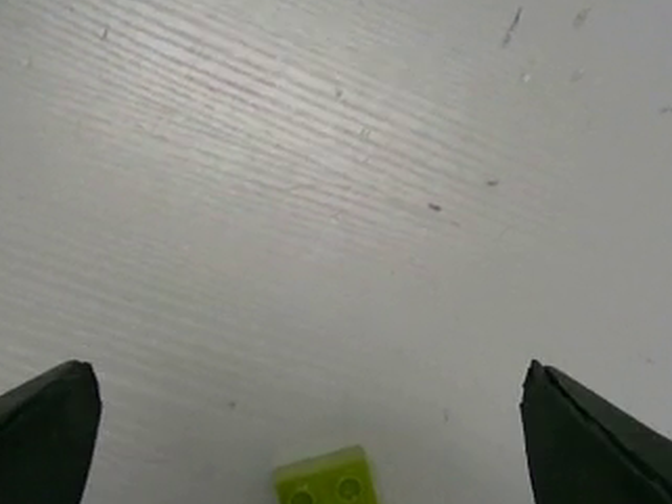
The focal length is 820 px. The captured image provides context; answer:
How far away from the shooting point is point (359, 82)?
0.940ft

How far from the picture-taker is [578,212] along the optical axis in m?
0.290

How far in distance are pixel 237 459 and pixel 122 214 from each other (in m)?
0.093

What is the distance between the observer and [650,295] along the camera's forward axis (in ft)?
0.956

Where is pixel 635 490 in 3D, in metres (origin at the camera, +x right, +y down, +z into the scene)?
(0.035, 0.028, 0.094)

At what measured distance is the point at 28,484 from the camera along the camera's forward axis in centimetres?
11.7

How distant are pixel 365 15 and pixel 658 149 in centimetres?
11.4

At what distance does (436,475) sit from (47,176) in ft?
0.557

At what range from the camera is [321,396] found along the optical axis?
0.284 metres

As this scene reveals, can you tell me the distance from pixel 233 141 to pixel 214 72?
0.024 metres

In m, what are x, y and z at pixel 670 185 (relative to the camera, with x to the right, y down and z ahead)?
(0.120, -0.024, 0.292)

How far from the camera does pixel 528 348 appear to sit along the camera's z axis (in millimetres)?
289

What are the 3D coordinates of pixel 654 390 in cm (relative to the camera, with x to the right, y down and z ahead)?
(11.5, 5.0, 29.1)

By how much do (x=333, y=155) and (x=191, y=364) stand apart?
87mm

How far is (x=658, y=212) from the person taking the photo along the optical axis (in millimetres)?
292

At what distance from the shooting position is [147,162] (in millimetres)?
282

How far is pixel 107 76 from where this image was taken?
282 mm

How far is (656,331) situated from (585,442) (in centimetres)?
19.5
